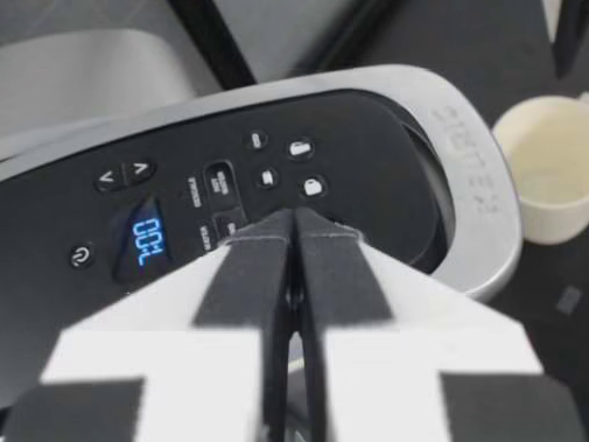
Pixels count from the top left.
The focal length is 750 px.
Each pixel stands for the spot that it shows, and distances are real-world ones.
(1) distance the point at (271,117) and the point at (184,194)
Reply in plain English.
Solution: Around 4.0 cm.
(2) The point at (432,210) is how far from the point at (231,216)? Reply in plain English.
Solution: ~6.4 cm
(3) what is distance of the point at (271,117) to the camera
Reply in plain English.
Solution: Around 25.6 cm.
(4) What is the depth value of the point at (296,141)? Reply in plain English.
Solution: The camera is 25.0 cm from the point at (296,141).
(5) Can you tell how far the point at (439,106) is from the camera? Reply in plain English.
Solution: 25.7 cm from the camera.
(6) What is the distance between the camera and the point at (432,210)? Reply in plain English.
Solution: Close to 23.6 cm.
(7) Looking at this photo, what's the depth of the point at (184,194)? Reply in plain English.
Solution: Roughly 24.5 cm from the viewpoint.
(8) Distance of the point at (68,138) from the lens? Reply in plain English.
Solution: It's about 27.0 cm away.
